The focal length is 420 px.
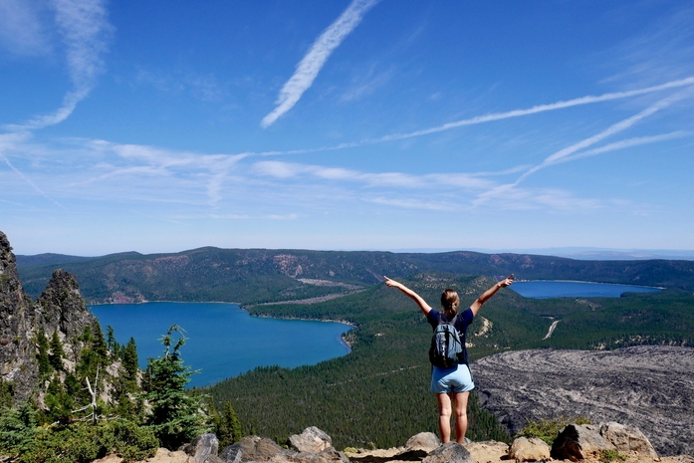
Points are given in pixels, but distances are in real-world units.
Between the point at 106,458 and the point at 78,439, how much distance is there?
1.23 m

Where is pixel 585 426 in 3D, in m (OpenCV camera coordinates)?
(7.64, 6.25, 12.95)

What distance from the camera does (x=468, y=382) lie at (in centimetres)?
1074

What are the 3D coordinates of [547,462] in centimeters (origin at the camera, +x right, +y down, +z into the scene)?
(574, 663, 1162)

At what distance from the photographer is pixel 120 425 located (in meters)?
16.4

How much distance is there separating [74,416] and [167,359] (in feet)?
26.5

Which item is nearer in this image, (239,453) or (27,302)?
(239,453)

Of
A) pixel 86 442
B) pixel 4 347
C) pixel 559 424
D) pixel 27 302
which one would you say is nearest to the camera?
pixel 86 442

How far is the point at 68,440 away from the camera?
50.5 ft

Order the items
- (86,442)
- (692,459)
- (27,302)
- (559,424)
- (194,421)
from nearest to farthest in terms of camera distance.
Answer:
(692,459), (86,442), (194,421), (559,424), (27,302)

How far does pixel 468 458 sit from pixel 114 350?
278 feet

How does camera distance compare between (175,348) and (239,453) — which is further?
(175,348)

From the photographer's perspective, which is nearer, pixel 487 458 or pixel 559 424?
pixel 487 458

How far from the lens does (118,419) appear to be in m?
17.3

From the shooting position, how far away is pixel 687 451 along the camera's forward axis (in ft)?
243

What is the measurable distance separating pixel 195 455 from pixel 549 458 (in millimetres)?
11764

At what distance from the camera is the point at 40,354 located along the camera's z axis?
65.9 m

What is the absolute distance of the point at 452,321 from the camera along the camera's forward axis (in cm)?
1042

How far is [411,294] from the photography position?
10.9 metres

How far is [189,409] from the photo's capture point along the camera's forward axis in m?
21.7

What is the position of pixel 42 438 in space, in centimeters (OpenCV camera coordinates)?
(-1153, 789, 1593)

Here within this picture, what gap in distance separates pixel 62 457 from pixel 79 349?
74.2 metres

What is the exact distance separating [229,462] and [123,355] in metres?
71.4
